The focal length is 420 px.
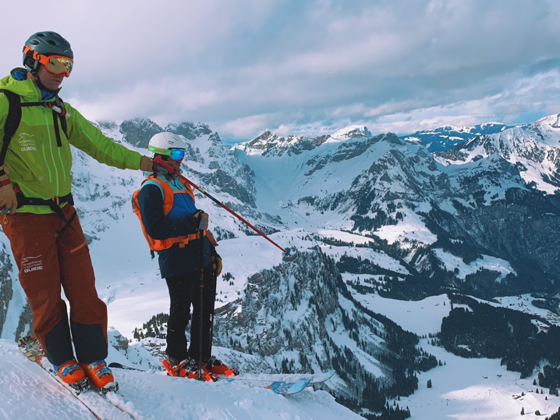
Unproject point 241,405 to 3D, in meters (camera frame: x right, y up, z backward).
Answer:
(-0.67, -3.26, -6.93)

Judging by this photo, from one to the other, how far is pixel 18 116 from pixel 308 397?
762 cm

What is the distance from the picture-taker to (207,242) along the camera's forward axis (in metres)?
8.49

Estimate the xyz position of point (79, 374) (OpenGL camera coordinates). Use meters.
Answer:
(-2.79, -2.27, -5.53)

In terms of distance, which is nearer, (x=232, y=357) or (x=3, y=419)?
(x=3, y=419)

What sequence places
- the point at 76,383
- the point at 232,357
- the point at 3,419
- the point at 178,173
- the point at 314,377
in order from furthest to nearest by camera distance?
the point at 232,357, the point at 314,377, the point at 178,173, the point at 76,383, the point at 3,419

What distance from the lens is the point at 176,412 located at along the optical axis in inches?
230

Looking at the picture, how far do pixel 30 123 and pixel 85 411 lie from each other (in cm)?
381

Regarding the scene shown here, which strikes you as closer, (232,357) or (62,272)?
(62,272)

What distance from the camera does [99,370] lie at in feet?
18.6

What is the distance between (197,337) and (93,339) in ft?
10.6

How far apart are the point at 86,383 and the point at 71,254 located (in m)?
1.79

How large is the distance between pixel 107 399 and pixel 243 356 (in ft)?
174

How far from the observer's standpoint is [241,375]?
905 cm

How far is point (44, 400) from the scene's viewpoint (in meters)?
5.03

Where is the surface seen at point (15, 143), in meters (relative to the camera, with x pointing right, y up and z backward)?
(-3.50, 0.88, -5.20)

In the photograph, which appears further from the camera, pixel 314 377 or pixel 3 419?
pixel 314 377

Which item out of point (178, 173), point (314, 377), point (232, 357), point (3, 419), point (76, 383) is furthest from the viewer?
point (232, 357)

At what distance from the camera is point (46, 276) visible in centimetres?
540

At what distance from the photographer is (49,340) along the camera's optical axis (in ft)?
18.4

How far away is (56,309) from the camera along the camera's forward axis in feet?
18.6

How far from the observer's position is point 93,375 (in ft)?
18.4

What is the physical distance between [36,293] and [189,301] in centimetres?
346
